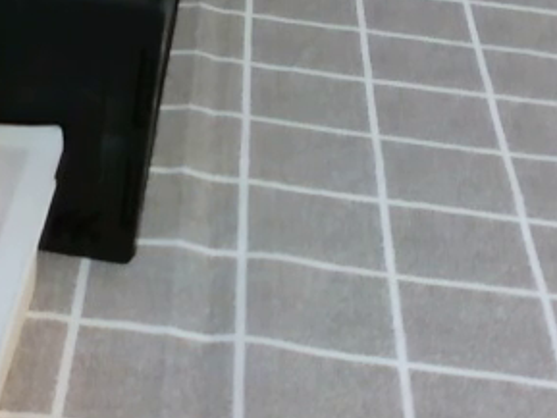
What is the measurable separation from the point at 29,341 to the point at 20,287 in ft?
0.153

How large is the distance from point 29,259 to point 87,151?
0.164 feet

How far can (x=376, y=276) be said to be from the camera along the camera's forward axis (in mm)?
381

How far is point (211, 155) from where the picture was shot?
41.7 cm

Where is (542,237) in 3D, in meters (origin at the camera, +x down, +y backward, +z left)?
(0.010, -0.414, -0.090)

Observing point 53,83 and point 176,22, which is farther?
point 176,22

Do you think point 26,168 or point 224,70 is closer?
point 26,168

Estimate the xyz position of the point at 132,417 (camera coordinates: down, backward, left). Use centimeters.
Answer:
(5.7, -31.5, 4.0)

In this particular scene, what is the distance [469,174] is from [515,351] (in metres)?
0.090

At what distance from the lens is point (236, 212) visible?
394 millimetres

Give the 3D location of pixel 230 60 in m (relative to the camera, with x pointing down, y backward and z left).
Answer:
(-0.059, -0.469, 0.019)

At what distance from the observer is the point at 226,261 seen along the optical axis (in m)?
0.373

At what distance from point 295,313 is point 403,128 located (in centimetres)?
11.9

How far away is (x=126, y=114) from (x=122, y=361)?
0.231 feet

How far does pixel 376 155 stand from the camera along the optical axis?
0.435m

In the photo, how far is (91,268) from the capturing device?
35.8 cm

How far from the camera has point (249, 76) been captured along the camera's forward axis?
46.3 cm

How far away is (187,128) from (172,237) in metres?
0.063

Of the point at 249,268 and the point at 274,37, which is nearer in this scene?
the point at 249,268

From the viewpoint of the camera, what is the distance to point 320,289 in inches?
14.58

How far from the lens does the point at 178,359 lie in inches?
13.20
